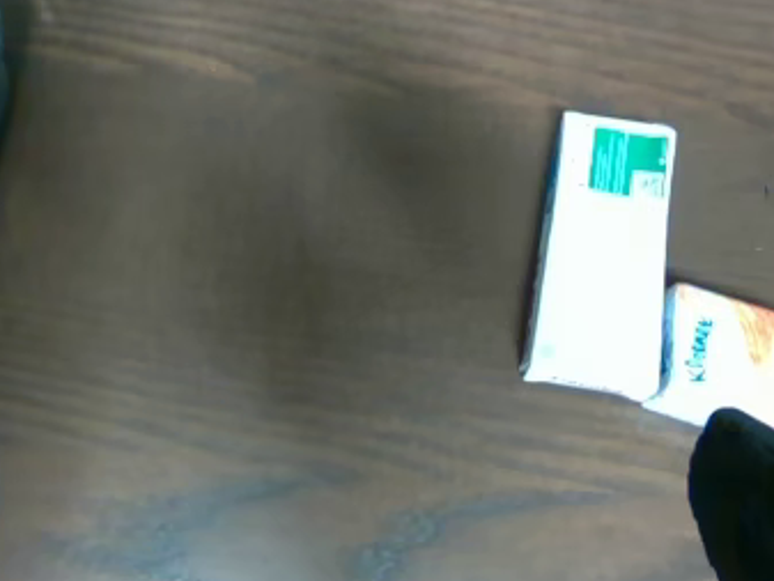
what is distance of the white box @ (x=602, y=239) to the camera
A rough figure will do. Approx. 13 inches.
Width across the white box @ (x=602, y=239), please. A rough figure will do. Approx. 2 inches.
